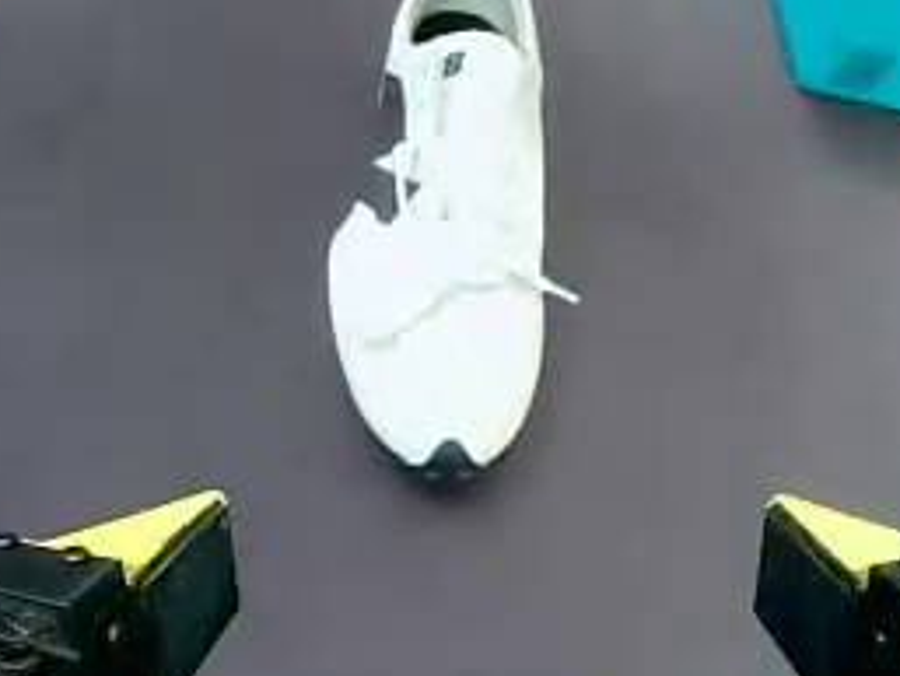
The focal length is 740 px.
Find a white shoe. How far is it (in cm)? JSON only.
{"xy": [435, 281], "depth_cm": 33.0}
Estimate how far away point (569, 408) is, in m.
0.387
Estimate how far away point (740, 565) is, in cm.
36.0
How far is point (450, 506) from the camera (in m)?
0.354
